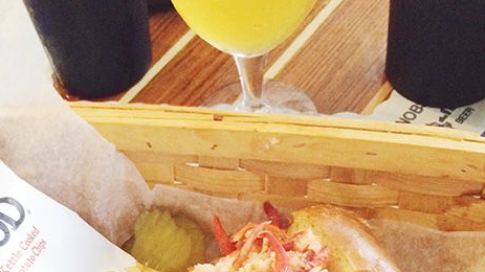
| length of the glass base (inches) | 2.6 |
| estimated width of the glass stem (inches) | 0.5 |
